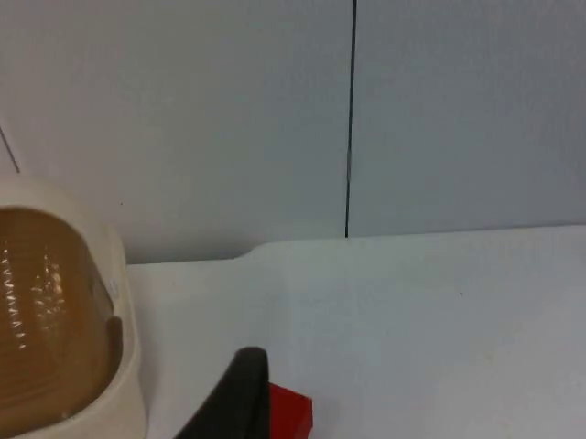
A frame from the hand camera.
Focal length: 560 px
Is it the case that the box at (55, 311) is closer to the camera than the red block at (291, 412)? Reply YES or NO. YES.
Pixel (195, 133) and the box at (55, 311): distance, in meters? 0.281 meters.
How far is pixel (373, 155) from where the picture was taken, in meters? 0.670 meters.
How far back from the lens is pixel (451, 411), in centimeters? 56.1 centimeters.
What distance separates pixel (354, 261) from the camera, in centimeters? 72.7 centimeters.
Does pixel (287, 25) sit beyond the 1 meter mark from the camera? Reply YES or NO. NO.
